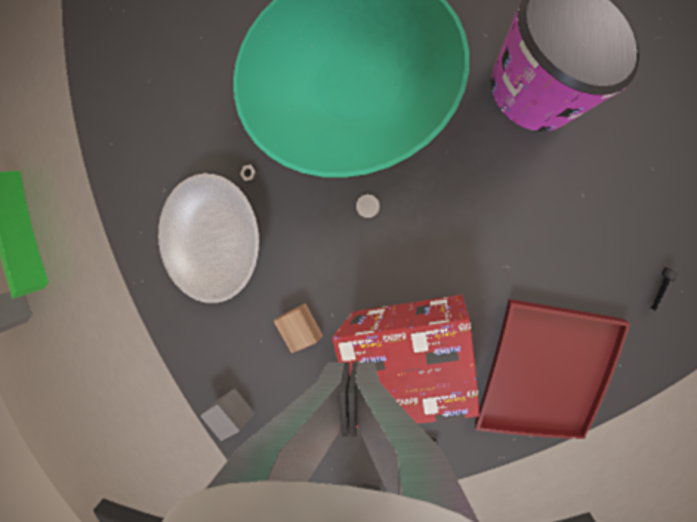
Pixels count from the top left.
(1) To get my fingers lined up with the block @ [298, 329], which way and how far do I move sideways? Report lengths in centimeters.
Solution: Left 5.4 cm.
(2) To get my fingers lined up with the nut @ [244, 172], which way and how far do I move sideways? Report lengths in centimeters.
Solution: Left 10.4 cm.
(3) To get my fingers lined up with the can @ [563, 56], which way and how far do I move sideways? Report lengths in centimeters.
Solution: Right 10.5 cm.
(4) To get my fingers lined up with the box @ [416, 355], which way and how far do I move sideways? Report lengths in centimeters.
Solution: Right 3.9 cm.
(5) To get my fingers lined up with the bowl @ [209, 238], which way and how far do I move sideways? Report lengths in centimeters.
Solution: Left 14.6 cm.
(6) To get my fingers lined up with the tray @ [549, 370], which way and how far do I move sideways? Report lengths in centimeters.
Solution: Right 16.7 cm.
